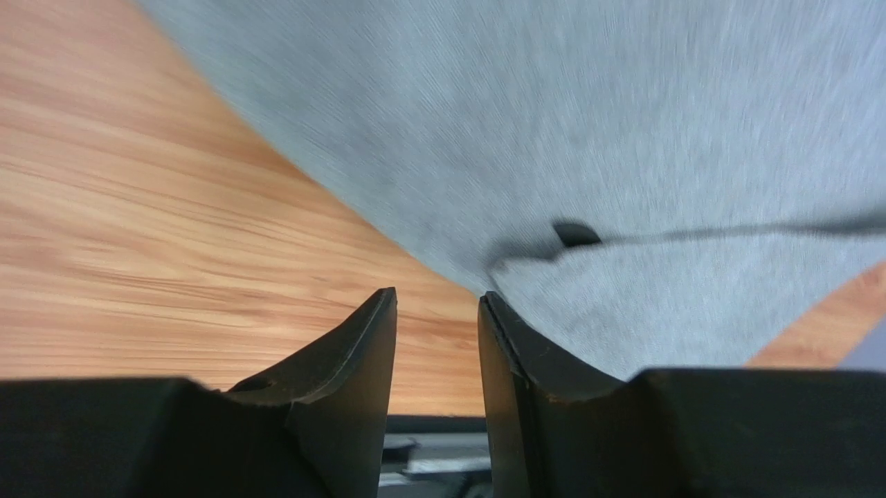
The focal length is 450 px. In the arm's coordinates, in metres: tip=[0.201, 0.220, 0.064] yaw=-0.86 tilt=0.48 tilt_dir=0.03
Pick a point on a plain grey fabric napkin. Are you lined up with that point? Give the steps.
Plain grey fabric napkin: pixel (668, 123)
Where the gripper would land: (398, 231)
Error right in the picture ≈ 0.131 m
Error up in the picture ≈ 0.036 m
Picture right, in the arm's axes = (cos(yaw), sin(yaw)) = (cos(-0.86), sin(-0.86)) = (0.652, -0.758)
Picture up, in the arm's axes = (-sin(yaw), cos(yaw)) = (0.758, 0.652)
Move = error right * picture right + error up * picture up = 0.131 * (0.652, -0.758) + 0.036 * (0.758, 0.652) = (0.113, -0.076) m
Target = tip + move = (0.201, 0.220) + (0.113, -0.076) = (0.314, 0.144) m
Length of the move = sqrt(0.113^2 + (-0.076)^2) = 0.136 m
Lined up (within 0.02 m)? 0.136 >= 0.02, so no
